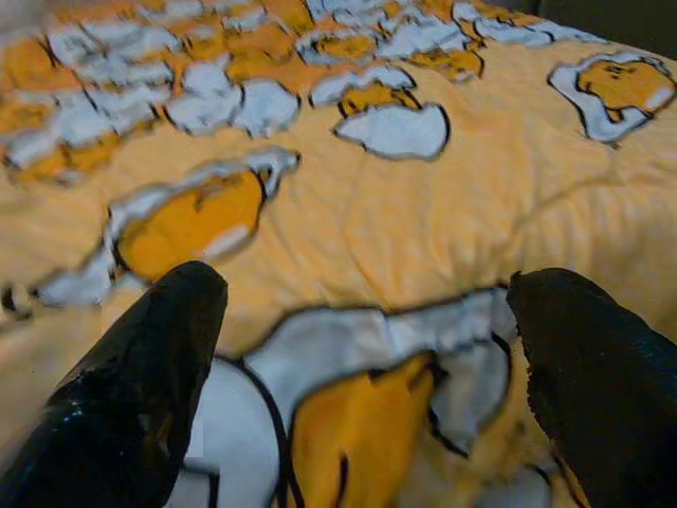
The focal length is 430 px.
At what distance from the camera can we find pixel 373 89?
53.3 cm

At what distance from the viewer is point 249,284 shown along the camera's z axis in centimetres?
30.6

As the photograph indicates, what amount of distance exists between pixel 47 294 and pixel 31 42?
0.701 m

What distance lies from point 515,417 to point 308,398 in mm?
182

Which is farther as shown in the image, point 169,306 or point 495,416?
point 495,416

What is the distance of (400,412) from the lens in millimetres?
275

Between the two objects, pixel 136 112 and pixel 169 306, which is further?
pixel 136 112

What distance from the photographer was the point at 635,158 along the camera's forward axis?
1.284 feet

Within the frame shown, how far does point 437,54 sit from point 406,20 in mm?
198

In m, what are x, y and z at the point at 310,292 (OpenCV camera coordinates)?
(-0.018, 0.028, 0.301)

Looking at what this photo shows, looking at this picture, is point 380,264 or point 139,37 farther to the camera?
point 139,37

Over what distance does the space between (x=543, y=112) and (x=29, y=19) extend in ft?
3.867

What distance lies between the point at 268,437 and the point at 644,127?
17.98 inches

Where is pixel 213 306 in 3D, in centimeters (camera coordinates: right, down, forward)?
(-2.7, 1.2, 9.4)

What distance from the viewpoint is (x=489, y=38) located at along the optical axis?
25.97 inches

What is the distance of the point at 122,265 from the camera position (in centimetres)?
33.5

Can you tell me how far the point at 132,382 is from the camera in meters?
0.061

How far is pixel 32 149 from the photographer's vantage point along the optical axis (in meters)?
0.513

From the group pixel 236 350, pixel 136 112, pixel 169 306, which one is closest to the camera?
pixel 169 306

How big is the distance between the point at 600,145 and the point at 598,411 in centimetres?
40.9

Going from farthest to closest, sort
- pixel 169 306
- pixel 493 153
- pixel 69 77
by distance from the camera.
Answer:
pixel 69 77
pixel 493 153
pixel 169 306

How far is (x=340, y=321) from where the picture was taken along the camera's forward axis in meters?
0.293

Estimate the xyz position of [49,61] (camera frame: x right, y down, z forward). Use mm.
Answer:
(-492, -326, 737)
